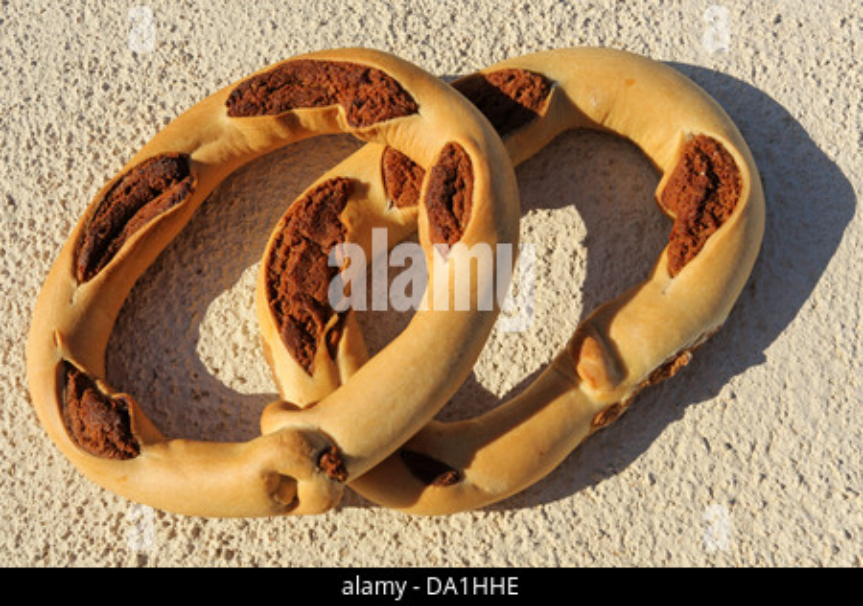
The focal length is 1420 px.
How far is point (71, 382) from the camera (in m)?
0.413
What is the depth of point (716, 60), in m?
0.459
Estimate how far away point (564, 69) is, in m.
0.435
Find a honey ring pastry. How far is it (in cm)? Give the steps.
Position in the image: (616, 325)
Edges: (470, 509), (681, 75)
Span in pixels = √((681 − 470)² + (509 − 75)²) = 483 px
Actual span ≈ 14.0 cm
Distance = focal length × actual span ÷ span in pixels = 1420 × 14.0 ÷ 483 = 41.2 cm
